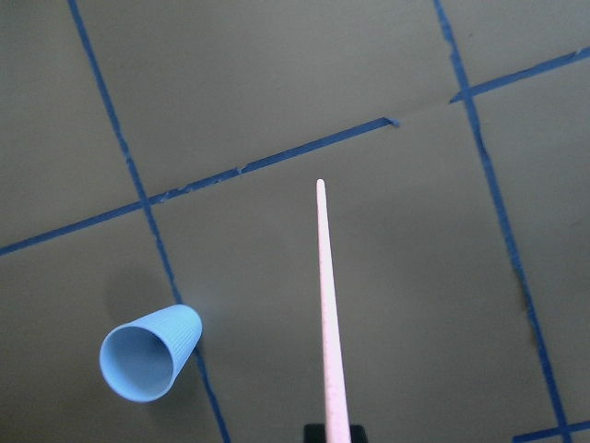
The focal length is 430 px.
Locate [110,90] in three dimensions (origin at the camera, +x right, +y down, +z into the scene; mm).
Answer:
(-225, -157, 516)

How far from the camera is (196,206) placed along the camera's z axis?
20.34 inches

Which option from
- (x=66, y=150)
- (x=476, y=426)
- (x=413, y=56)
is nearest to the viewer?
(x=413, y=56)

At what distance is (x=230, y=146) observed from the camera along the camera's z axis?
503 millimetres

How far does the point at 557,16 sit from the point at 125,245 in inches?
21.68

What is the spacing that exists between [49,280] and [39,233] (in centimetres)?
6.2

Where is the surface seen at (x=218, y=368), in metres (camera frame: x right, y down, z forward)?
(-0.098, 0.187, 0.536)

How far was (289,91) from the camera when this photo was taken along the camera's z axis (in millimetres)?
486

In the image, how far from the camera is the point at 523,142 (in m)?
0.46

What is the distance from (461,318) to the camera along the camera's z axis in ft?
1.59

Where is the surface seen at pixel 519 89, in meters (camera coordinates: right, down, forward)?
(0.237, -0.138, 0.452)

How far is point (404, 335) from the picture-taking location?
1.634ft

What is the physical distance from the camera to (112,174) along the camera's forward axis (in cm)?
52.8

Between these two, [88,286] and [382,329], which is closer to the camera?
[382,329]

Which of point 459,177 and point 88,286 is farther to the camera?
point 88,286

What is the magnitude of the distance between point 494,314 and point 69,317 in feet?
1.73

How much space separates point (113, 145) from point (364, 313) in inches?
14.39

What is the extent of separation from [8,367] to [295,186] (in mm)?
468

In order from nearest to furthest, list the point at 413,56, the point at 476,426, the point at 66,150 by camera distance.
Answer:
the point at 413,56 < the point at 476,426 < the point at 66,150

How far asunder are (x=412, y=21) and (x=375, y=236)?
237 millimetres

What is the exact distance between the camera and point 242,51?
48.9 cm

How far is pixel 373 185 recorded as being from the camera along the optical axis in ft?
1.59

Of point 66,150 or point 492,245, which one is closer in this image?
point 492,245
